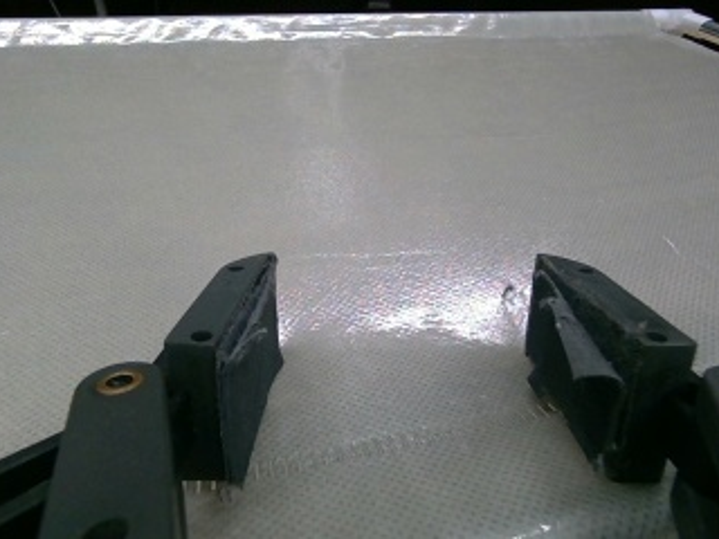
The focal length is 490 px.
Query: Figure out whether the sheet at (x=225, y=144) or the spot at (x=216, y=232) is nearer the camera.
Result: The spot at (x=216, y=232)
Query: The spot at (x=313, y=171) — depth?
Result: 0.200 meters
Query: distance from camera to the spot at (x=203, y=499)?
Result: 0.083 meters
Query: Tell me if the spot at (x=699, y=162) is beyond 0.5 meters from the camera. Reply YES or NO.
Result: NO
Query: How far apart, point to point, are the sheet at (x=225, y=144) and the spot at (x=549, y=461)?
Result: 0.188 meters
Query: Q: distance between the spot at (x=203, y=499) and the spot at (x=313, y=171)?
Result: 0.142 meters
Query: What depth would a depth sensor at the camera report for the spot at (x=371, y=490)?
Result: 0.084 meters
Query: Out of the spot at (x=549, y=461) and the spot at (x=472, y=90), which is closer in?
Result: The spot at (x=549, y=461)
